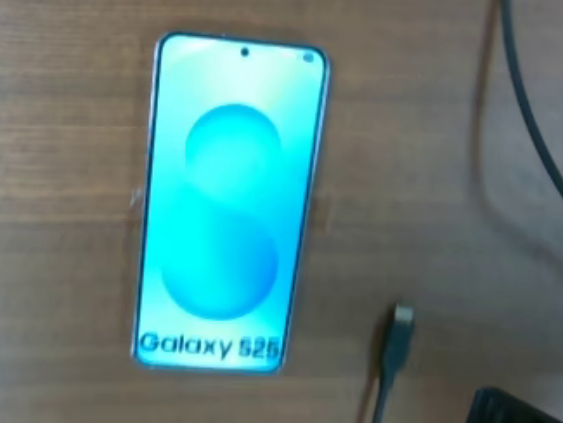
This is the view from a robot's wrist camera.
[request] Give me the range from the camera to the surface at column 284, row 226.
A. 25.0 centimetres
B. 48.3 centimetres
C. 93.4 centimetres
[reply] A.
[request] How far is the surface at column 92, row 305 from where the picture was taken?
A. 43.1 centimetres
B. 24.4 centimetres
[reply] B.
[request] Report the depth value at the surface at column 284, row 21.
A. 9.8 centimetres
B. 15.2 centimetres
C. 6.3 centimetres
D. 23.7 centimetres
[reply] D.
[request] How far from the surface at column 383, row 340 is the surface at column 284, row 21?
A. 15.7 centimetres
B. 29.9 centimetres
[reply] A.
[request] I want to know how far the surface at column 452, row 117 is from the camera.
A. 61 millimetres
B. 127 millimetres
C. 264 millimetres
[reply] C.
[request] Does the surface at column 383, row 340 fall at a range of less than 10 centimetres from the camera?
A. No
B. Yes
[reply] A.
